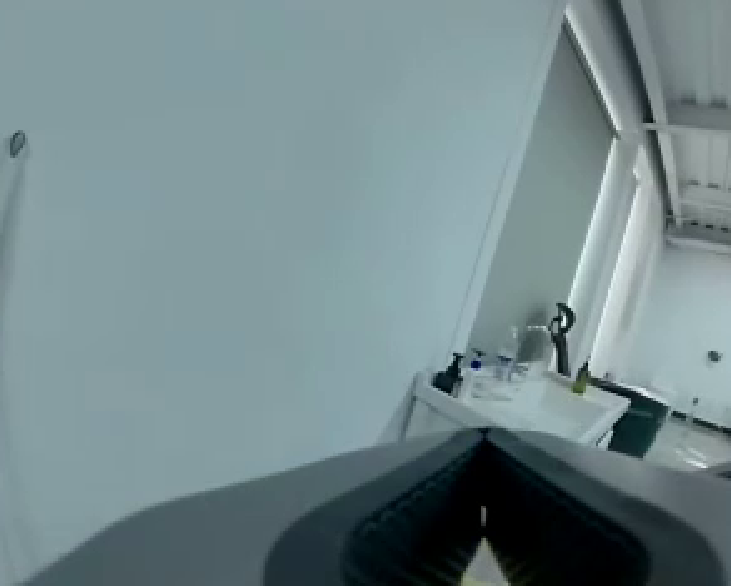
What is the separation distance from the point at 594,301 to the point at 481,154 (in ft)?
6.522

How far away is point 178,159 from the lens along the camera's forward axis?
600 millimetres

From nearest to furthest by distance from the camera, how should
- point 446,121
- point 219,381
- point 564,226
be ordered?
point 219,381
point 446,121
point 564,226

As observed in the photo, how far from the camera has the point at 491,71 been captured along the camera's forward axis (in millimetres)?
984

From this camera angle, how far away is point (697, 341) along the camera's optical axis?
11.050ft

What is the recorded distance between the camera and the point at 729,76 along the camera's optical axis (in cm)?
139.1

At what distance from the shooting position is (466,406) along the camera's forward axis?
3.367 feet

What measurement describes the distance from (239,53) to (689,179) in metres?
4.280

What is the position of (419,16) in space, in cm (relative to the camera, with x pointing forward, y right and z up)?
(76.9, 9.2, 66.1)

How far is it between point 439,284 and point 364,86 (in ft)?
1.956

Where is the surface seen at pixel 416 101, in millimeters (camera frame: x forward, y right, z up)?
(854, 107, 468)

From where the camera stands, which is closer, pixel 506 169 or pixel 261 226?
pixel 261 226

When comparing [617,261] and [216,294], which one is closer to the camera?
[216,294]

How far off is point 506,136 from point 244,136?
86.0cm

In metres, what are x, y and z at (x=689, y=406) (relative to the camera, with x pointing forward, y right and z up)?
(3.394, 3.744, -1.533)

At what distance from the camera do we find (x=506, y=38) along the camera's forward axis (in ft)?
3.205

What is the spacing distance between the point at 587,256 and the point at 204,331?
2493mm

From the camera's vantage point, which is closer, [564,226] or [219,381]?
[219,381]

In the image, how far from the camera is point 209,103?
1.957ft

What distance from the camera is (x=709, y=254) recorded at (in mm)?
3304

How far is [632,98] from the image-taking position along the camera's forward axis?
1870 mm

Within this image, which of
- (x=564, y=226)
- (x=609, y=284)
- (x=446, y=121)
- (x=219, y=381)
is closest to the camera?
(x=219, y=381)

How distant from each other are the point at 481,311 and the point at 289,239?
100.6 cm
